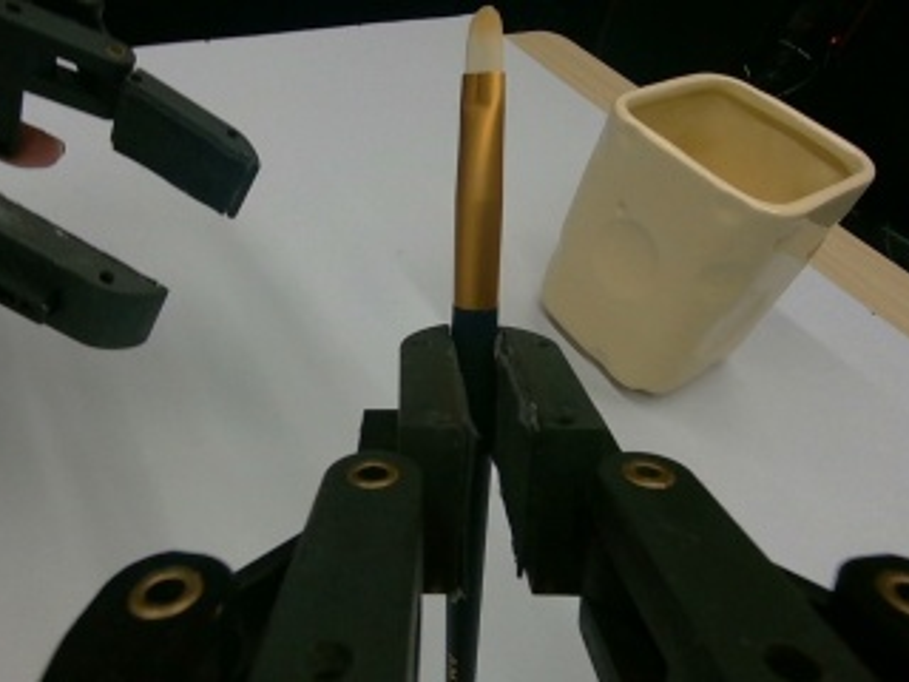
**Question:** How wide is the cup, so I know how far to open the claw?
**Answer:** 12.9 centimeters

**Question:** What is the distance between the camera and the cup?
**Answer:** 20.2 centimeters

